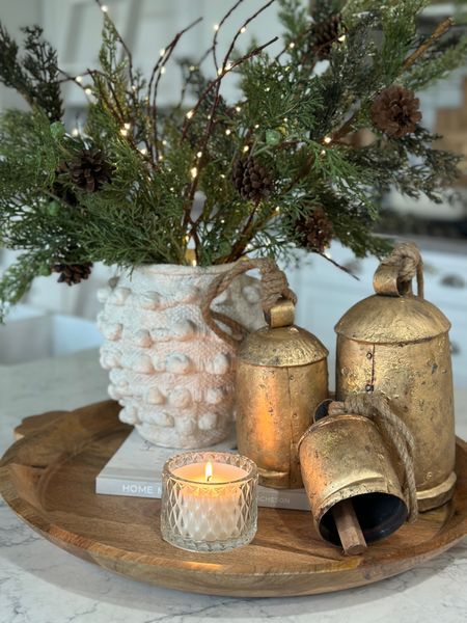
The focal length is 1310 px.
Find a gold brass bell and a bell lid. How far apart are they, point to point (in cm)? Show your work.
Gold brass bell: pixel (404, 371), depth: about 122.5 cm
Bell lid: pixel (392, 320), depth: about 123.3 cm
Difference in the image plane: about 4.8 cm
Depth difference = 123.3 - 122.5 = 0.8 cm
Total distance = sqrt(difference in the image plane^2 + depth difference^2) = sqrt(4.8^2 + 0.8^2) = 4.9 cm
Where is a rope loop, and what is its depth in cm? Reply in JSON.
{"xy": [267, 296], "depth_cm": 127.5}
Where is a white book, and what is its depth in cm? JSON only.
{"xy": [149, 465], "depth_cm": 135.5}
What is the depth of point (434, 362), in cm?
123.9
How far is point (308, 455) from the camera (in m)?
1.185
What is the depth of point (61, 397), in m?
1.761
